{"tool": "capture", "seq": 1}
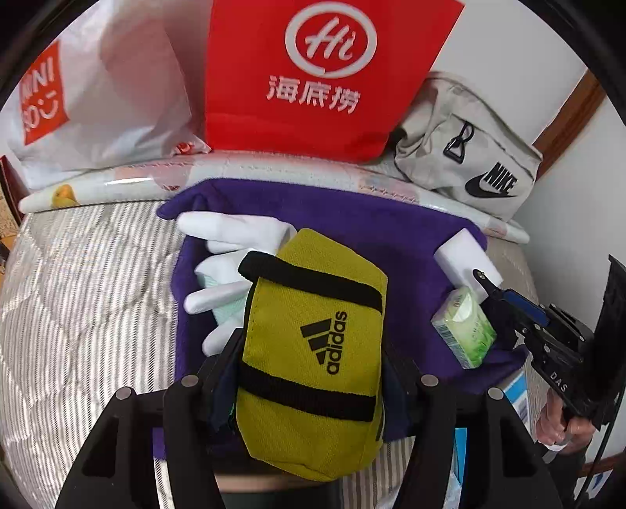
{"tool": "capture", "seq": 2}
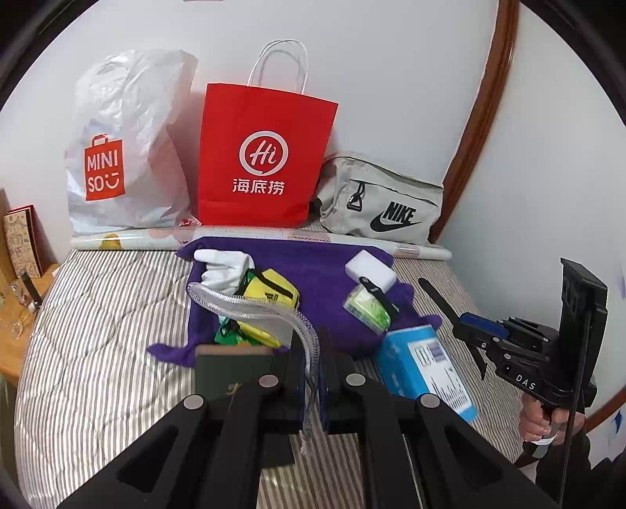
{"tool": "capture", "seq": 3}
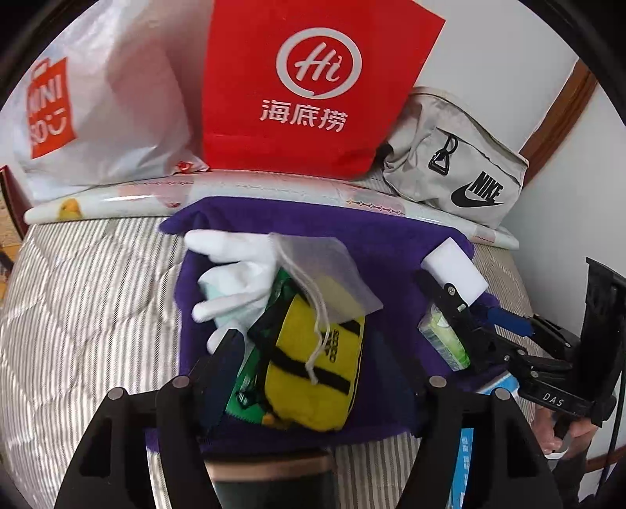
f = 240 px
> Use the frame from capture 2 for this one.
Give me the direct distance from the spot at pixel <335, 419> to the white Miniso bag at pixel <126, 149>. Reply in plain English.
Approximately 39.6cm.
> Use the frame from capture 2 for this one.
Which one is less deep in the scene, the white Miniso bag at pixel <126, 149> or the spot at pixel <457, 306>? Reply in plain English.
Should be the white Miniso bag at pixel <126, 149>.
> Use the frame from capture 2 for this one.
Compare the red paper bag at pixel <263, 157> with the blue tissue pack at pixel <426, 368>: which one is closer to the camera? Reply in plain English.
the blue tissue pack
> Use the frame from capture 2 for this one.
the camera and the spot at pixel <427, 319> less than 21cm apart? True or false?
False
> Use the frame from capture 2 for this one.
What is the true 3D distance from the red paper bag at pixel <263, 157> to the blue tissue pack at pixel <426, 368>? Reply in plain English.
Estimated: 41.2cm.
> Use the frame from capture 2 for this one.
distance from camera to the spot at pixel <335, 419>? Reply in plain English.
It's about 6.6cm away.
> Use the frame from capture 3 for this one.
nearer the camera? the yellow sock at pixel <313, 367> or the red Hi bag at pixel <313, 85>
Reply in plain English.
Pretty sure it's the yellow sock.
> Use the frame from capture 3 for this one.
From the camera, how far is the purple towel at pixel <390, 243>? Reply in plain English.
Depth: 27.2cm.
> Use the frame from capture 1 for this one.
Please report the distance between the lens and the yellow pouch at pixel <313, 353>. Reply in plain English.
The depth is 9.3cm.
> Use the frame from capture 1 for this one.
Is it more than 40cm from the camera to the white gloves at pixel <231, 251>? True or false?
False
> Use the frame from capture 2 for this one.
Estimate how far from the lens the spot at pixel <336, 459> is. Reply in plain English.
Its depth is about 20.4cm.
